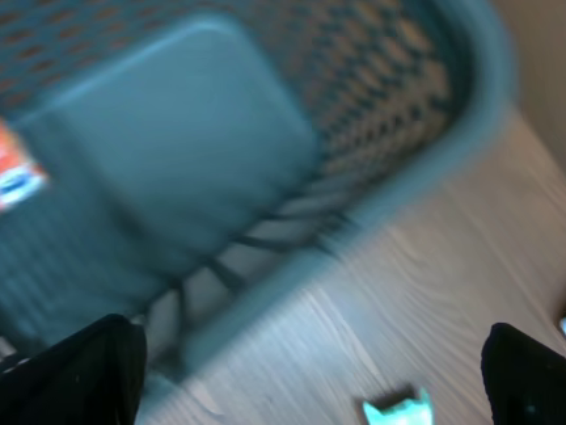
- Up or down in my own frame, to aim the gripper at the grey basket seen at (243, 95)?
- You'd move down.
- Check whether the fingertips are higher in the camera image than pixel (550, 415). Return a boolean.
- True.
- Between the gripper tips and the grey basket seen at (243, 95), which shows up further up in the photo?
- In the photo, the grey basket seen at (243, 95) appears further up.
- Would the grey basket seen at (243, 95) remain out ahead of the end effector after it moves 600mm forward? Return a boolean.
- False
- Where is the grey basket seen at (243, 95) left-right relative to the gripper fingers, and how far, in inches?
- 3.1in left, roughly.
